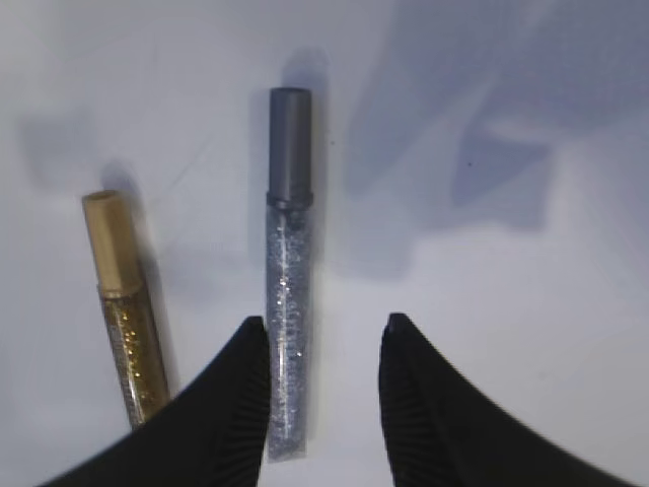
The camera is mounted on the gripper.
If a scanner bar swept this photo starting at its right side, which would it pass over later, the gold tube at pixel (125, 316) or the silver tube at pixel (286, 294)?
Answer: the gold tube
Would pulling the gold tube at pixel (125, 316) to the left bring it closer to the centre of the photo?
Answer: no
